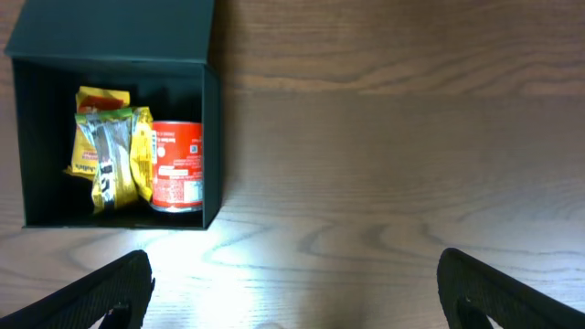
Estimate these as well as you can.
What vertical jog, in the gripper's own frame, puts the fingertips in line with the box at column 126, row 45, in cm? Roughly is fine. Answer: In gripper coordinates, the vertical correction needed to align with the box at column 126, row 45 is 6 cm up.
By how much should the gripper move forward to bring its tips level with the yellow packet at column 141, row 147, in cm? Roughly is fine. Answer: 25 cm more.
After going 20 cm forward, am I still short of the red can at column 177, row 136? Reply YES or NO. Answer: YES
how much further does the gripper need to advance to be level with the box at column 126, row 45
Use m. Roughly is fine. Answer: Still 0.25 m.
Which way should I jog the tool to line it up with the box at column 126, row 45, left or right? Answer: Left, judging by the image.
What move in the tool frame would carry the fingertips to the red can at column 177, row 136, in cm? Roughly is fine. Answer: In the end effector's own frame, reaching the red can at column 177, row 136 takes a move of 13 cm to the left, 4 cm down and 24 cm forward.
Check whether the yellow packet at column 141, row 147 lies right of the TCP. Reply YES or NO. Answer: NO
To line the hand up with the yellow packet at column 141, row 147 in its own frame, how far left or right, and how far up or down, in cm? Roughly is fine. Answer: It's 18 cm to the left and 6 cm down.
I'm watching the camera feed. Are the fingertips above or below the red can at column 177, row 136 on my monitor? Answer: The fingertips appear below the red can at column 177, row 136 in the frame.
